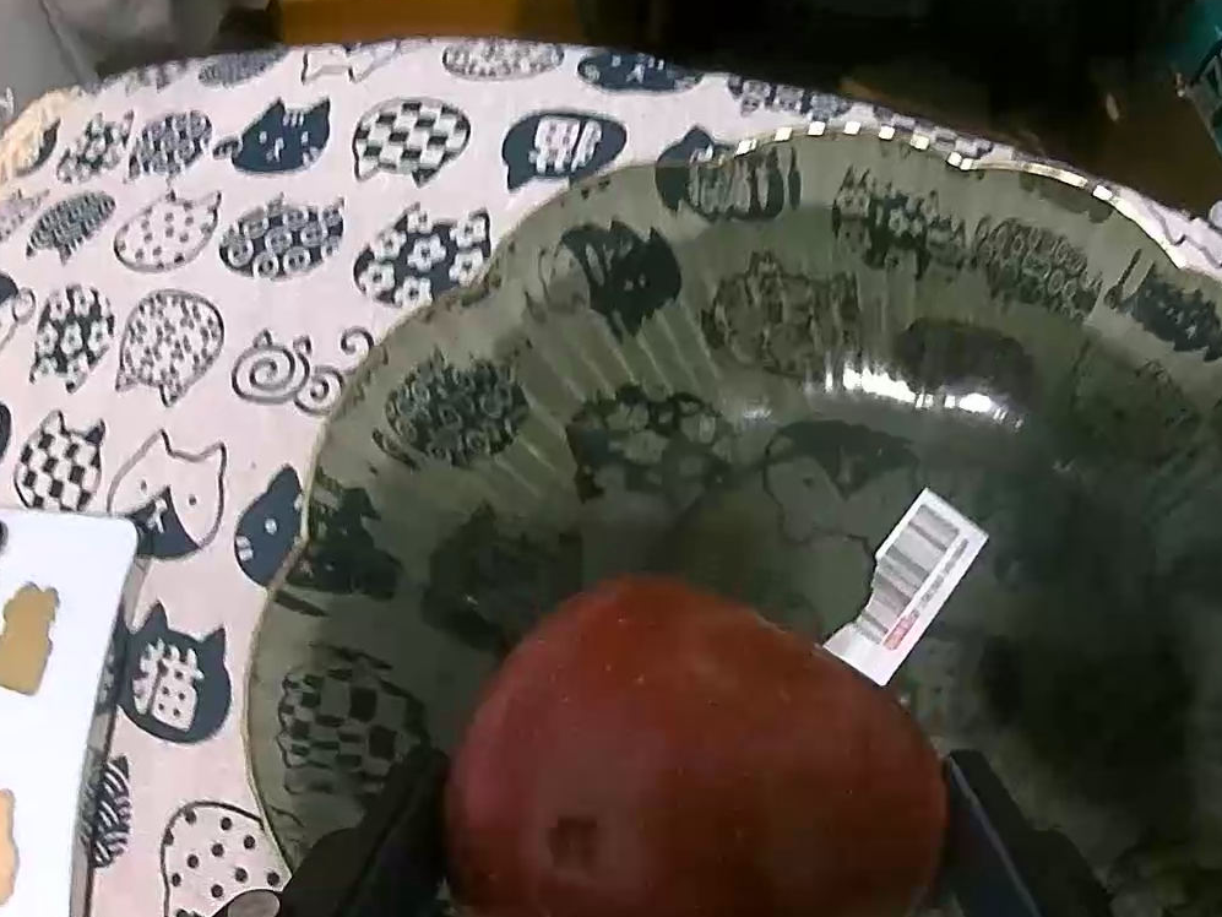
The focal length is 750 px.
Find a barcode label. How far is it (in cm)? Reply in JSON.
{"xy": [929, 551], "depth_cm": 17.5}
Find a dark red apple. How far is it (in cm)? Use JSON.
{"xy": [691, 815], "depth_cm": 8.1}
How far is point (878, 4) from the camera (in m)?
0.335
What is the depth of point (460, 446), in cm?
17.6
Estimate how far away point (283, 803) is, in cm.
10.6
